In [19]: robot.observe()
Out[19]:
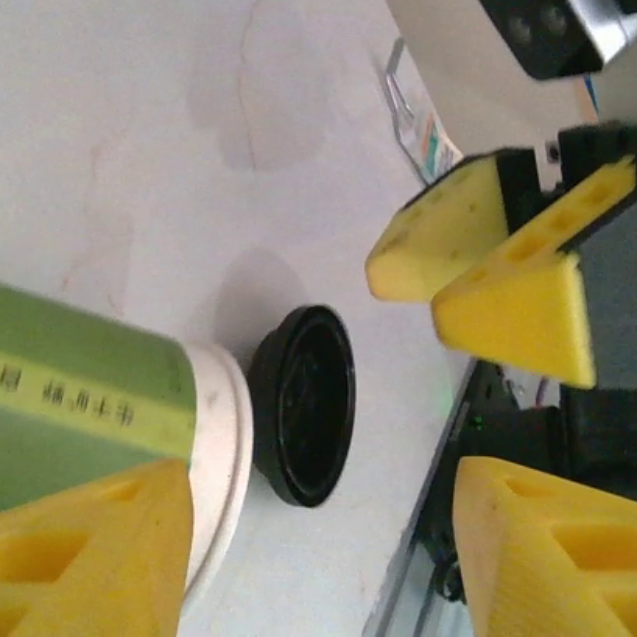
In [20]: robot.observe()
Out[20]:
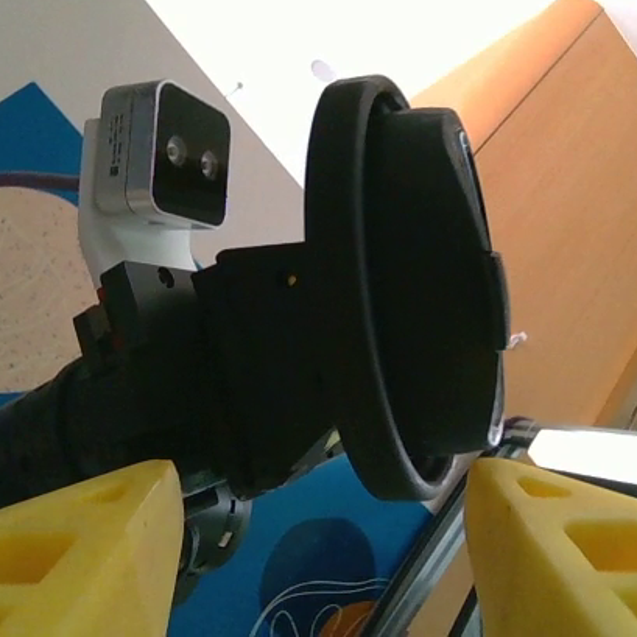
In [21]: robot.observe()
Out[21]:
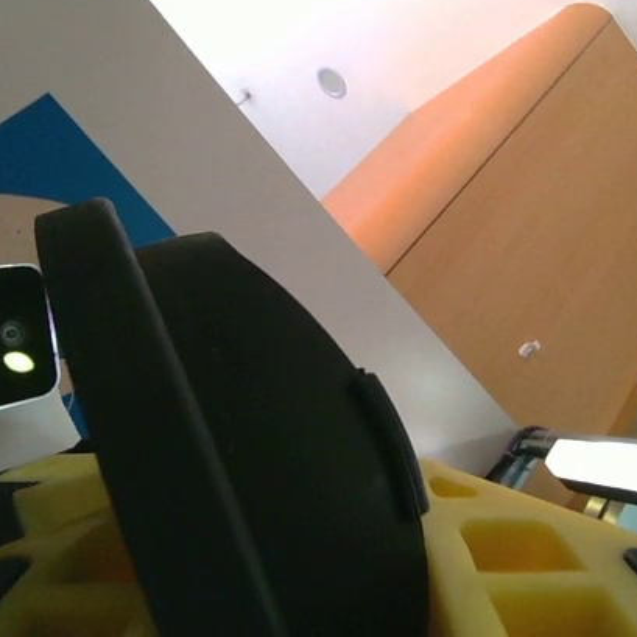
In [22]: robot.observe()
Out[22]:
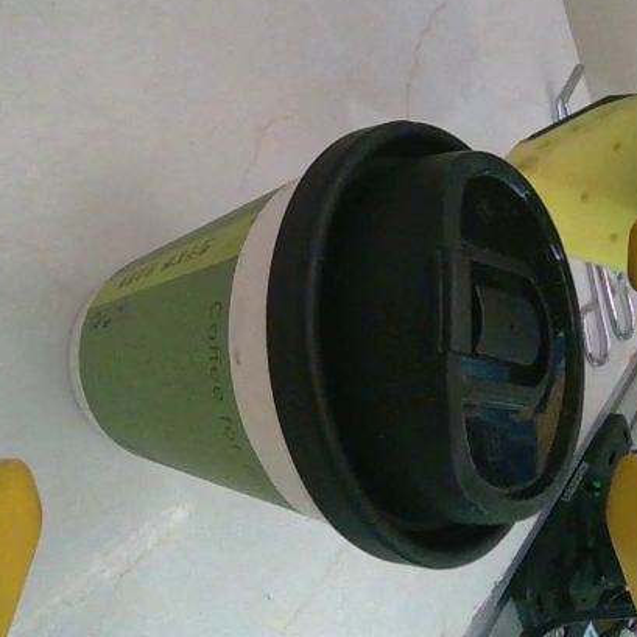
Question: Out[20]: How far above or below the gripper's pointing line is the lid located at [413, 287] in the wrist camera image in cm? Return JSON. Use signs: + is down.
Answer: {"down_cm": -0.6}

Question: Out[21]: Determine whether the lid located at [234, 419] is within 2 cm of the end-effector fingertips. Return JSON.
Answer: {"result": false}

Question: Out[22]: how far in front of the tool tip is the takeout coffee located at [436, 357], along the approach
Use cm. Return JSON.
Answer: {"result_cm": 0.9}

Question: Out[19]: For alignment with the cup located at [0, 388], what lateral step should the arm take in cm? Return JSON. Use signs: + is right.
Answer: {"right_cm": -6.7}

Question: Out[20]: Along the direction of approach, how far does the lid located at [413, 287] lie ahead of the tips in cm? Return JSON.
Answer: {"result_cm": 5.5}

